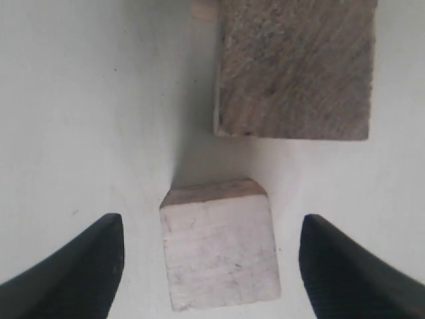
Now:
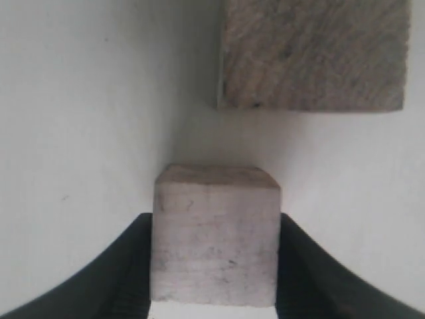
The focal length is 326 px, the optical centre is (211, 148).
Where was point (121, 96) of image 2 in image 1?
[129, 121]
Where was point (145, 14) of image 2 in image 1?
[151, 52]
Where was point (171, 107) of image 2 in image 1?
[173, 132]
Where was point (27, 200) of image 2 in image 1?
[41, 213]
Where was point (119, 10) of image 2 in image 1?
[129, 49]
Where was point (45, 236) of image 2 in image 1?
[56, 247]
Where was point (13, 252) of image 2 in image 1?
[26, 261]
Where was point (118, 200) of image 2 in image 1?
[123, 214]
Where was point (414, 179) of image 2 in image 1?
[385, 197]
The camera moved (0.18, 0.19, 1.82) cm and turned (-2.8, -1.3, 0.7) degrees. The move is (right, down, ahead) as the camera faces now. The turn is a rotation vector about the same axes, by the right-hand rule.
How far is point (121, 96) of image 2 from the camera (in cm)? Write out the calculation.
In image 1: (129, 121)
Lens distortion: small
With the camera's turn undone = (129, 121) rotated by (2.8, 1.3, -0.7) degrees = (136, 106)
Parallax in x = 136 - 121 = 15 px
Pixels from centre = 136 - 211 = -75 px
Depth = (focal length * move right - pixels from centre * move ahead) / parallax = (326 * 0.18 - (-75) * 1.82) / 15 = (58.68 - (-136.5)) / 15 = 195.18 / 15 = 13.0 cm
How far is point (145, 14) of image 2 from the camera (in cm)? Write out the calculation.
In image 1: (151, 52)
Lens distortion: small
With the camera's turn undone = (151, 52) rotated by (2.8, 1.3, -0.7) degrees = (156, 36)
Parallax in y = 36 - 14 = 22 px
Pixels from centre = 36 - 148 = -112 px
Depth = (focal length * move down - pixels from centre * move ahead) / parallax = (326 * 0.19 - (-112) * 1.82) / 22 = (61.94 - (-203.84)) / 22 = 265.78 / 22 = 12.1 cm
